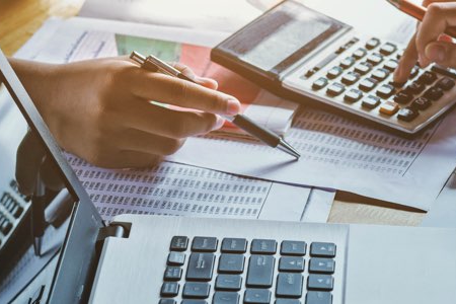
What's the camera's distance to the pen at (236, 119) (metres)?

It's roughly 0.809 m from the lens.

